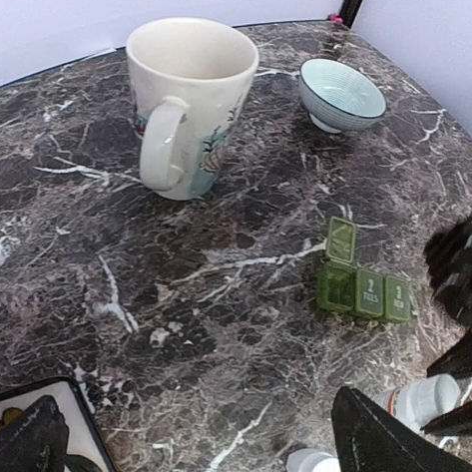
**Question:** Which way do you tap the mug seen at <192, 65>, right or left in this view, to open the gap between it and the bottle seen at <417, 402>?
**Answer:** left

**Question:** If the photo is flipped horizontally, on which side of the bottle seen at <417, 402> would the mug appear: left or right?
**Answer:** right

